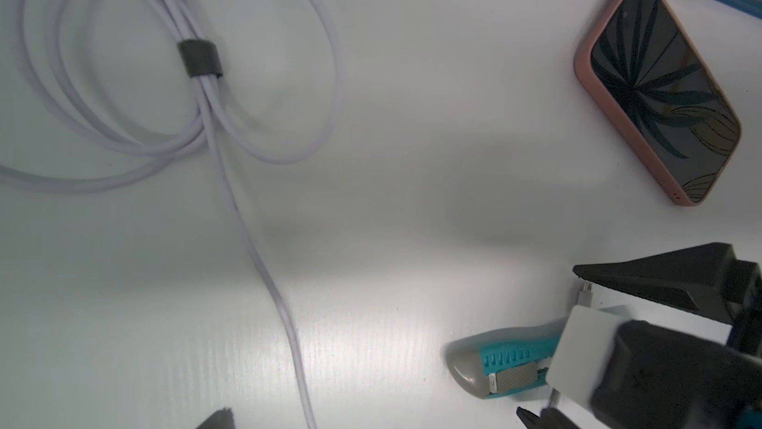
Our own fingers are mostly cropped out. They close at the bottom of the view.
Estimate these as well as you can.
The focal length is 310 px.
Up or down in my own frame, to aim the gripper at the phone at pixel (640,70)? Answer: Go up.
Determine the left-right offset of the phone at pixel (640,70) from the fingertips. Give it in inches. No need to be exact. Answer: From here, 7 inches right.
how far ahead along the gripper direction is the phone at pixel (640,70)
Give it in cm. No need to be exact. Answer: 17 centimetres along the approach axis.
